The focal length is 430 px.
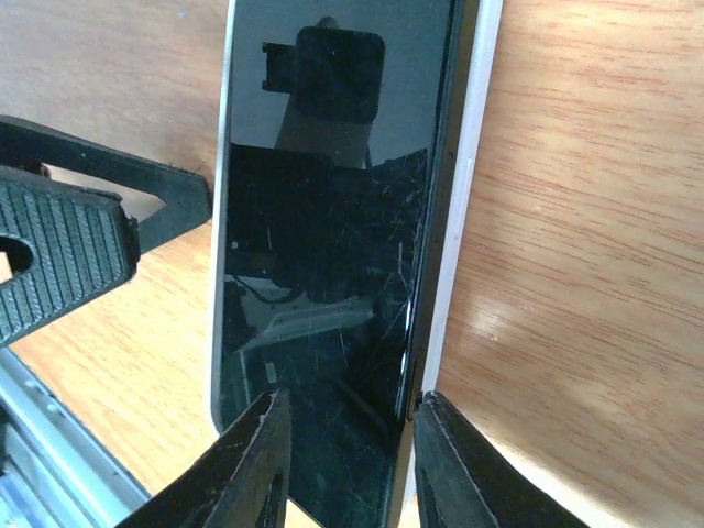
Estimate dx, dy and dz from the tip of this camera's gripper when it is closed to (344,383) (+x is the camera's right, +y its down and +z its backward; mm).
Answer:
(-2, -2, -18)

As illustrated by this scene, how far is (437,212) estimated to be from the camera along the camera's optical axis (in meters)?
0.096

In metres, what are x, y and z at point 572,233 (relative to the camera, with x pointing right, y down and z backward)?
(0.047, -0.006, -0.091)

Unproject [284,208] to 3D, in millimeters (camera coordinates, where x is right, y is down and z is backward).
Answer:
(-18, -14, -118)

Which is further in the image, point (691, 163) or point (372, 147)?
point (372, 147)

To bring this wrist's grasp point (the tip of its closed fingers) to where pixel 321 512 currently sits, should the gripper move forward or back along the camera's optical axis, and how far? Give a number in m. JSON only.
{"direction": "forward", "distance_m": 0.028}

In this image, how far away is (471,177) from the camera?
3.94 inches

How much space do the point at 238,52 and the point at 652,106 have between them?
3.96 inches

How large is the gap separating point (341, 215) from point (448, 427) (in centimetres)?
5.6

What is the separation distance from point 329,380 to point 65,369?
0.184 metres

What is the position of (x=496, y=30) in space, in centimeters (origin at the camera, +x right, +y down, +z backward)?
(3.2, -5.0, -9.3)

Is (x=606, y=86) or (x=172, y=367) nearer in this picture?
(x=606, y=86)

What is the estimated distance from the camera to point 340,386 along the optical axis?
11.5 centimetres

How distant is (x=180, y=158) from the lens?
156 millimetres

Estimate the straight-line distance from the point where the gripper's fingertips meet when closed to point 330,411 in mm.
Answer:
24

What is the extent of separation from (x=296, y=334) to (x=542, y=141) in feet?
0.258

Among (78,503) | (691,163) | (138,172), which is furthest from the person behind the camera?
(78,503)

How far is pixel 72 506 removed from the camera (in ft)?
0.794

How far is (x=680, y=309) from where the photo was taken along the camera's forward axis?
0.271ft

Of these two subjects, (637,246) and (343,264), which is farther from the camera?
(343,264)

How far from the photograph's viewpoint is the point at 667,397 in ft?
0.280

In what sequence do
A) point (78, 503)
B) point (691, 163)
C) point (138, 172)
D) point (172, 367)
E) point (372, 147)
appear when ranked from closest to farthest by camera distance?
point (691, 163) < point (372, 147) < point (138, 172) < point (172, 367) < point (78, 503)

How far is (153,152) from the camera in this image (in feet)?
0.540

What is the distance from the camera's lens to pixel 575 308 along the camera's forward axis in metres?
0.092

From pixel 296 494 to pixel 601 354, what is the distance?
9.3 centimetres

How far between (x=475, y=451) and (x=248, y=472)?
0.110ft

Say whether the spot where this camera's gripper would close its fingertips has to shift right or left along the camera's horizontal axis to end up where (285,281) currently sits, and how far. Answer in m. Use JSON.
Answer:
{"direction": "left", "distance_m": 0.018}
